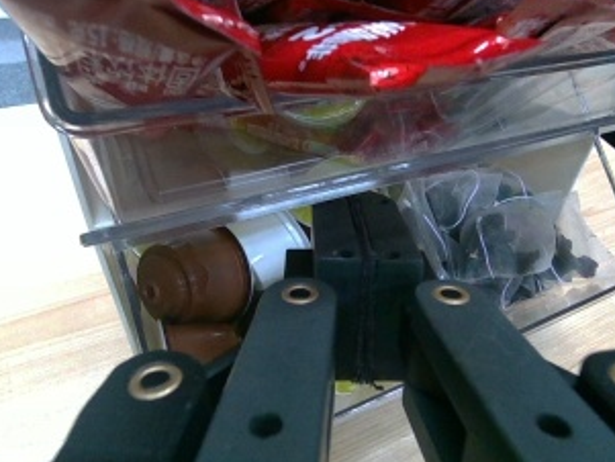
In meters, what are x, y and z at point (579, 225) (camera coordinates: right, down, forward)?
(0.163, -0.003, 0.260)

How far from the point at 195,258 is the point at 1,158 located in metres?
0.232

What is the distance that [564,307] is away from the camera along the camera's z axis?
0.719 ft

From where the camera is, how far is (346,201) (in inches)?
4.98

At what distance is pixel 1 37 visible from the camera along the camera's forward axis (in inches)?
56.30

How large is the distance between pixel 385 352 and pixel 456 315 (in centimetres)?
2.2

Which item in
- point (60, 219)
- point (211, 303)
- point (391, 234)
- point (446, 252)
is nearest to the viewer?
point (391, 234)

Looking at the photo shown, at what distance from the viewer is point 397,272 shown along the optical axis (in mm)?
87

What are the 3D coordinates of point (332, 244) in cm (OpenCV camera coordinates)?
(0.5, 0.3, 9.3)

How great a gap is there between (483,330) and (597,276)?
22.8cm

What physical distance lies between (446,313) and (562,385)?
0.020 m

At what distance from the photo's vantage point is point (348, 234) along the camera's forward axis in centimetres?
9.8

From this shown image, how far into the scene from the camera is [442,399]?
7.2 centimetres

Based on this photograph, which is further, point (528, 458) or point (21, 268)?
point (21, 268)

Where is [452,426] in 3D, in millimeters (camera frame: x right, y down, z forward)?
(23, 31, 69)

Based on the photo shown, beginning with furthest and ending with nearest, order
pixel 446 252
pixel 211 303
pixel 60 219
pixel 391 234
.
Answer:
pixel 60 219 > pixel 446 252 > pixel 211 303 > pixel 391 234

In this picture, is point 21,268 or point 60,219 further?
point 60,219

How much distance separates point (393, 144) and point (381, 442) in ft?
0.541

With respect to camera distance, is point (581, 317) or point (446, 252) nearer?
point (446, 252)

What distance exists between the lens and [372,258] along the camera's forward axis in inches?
3.46

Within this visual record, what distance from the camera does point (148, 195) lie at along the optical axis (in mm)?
153

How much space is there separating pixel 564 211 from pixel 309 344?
249 millimetres

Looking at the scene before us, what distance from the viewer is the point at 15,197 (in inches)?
11.99
